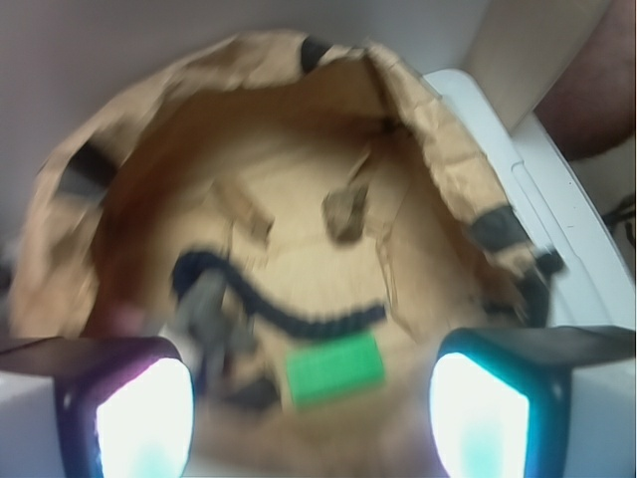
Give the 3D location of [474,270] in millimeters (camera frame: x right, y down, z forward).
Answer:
(118, 18, 223)

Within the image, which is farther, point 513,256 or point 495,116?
point 495,116

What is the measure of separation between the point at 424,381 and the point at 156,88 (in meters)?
0.24

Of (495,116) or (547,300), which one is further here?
(495,116)

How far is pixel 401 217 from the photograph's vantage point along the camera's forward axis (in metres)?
0.25

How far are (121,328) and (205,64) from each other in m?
0.19

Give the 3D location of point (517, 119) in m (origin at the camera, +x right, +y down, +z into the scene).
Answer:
(0.165, -0.095, 0.241)

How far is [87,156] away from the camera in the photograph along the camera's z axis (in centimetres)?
17.0

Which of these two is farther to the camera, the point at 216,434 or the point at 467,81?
the point at 467,81

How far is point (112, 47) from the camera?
0.18m

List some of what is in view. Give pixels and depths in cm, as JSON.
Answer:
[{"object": "green block", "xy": [334, 367], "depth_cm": 20.6}, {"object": "rock", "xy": [344, 212], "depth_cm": 22.8}]

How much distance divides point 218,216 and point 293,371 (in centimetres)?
13.0

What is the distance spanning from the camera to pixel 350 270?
9.43 inches

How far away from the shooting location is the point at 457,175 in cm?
15.1

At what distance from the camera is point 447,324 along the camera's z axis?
220 mm

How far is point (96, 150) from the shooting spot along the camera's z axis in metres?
0.17

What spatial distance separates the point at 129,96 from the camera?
18.3 centimetres

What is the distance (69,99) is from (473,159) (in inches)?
9.53
